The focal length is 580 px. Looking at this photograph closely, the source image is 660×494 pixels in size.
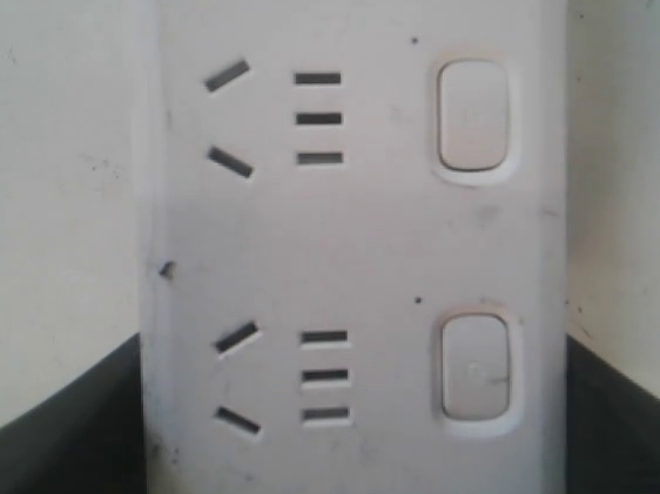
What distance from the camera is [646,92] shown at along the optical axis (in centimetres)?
12.6

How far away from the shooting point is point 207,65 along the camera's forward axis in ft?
0.246

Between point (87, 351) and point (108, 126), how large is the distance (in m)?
0.065

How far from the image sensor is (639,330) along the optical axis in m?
0.136

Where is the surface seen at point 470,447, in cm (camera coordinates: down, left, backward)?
(2.7, -1.9, -8.0)

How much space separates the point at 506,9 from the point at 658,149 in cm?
7.3

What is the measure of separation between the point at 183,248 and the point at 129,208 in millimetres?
92

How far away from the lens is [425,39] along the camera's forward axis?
75 mm

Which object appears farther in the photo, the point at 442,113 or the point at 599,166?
the point at 599,166

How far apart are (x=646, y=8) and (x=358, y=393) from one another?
104 millimetres

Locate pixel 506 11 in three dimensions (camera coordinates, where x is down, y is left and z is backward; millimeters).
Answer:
(-32, -24, -76)

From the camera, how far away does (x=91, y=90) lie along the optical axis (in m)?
0.158

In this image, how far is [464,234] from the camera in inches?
3.08

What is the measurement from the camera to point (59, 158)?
16.4 cm

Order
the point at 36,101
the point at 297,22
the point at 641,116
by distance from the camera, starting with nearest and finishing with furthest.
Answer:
the point at 297,22 → the point at 641,116 → the point at 36,101

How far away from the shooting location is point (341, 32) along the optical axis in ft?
0.245

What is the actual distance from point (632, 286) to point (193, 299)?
0.105 meters

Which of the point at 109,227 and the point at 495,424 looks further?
the point at 109,227

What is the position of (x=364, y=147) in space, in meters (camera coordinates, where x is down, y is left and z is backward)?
(-0.013, -0.005, -0.077)

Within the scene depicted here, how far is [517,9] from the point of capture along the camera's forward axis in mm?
76

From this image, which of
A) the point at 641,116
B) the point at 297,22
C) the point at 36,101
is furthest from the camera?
the point at 36,101

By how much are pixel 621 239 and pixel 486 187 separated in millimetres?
73

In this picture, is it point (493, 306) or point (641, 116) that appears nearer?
point (493, 306)
